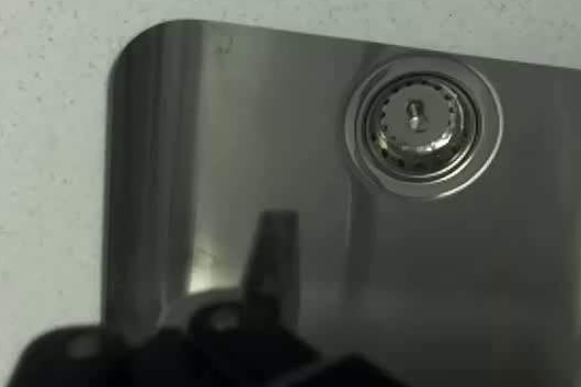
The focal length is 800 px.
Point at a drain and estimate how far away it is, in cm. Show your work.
Pixel: (422, 112)
Edges: (348, 126), (500, 126)
Apparent span = 500 - 348 = 152 px
True span: about 11.4 cm
Depth = focal length * true span / apparent span = 800 * 11.4 / 152 = 60.0 cm
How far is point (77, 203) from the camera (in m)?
0.434
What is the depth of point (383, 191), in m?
0.617
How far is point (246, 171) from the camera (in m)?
0.602
